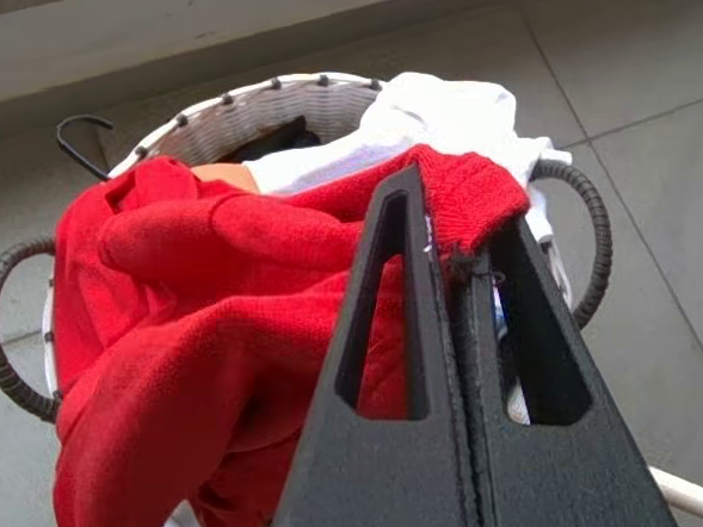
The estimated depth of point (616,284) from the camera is 100 cm.
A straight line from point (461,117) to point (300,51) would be 46 cm long.
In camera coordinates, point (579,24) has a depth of 111 cm.
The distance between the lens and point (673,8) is 115 cm.
